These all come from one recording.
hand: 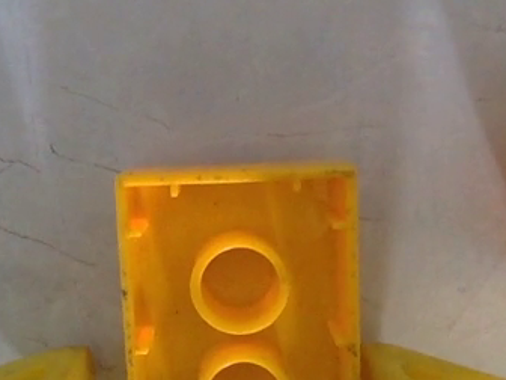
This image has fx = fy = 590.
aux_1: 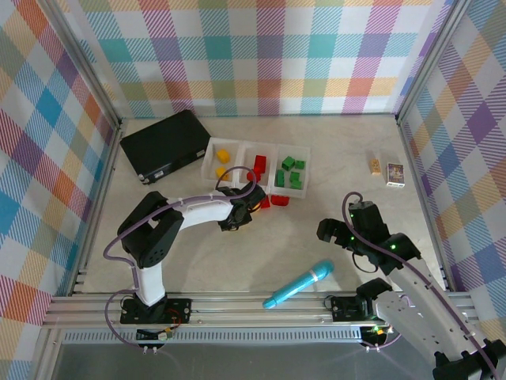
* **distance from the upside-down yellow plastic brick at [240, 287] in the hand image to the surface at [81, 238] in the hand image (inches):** 1.0
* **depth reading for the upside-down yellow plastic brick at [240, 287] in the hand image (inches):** 3.4
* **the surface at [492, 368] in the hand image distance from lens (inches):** 3.9
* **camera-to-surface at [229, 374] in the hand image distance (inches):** 3.4
